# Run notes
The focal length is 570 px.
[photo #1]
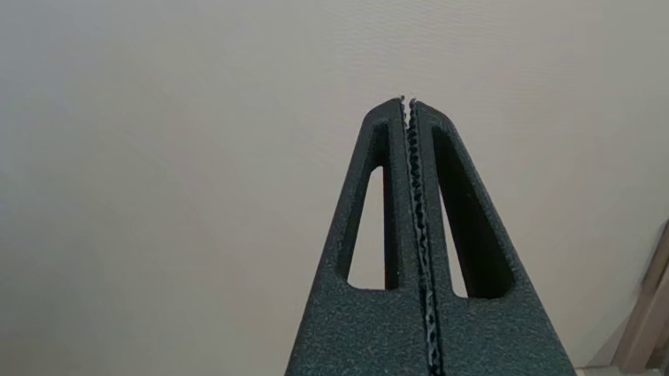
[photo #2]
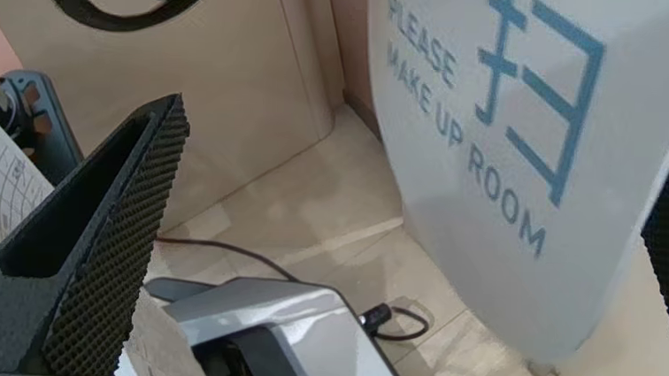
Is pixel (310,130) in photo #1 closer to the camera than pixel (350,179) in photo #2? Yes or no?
yes

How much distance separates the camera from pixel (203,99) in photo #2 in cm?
about 94.7 cm

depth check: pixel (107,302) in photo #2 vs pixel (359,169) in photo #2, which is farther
pixel (359,169) in photo #2

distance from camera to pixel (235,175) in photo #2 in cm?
about 111.8 cm

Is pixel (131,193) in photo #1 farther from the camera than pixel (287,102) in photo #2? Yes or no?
no

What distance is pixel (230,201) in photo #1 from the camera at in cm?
about 62.1 cm

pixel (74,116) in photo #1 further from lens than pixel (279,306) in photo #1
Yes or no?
no

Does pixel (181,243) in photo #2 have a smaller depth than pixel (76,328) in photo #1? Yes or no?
no

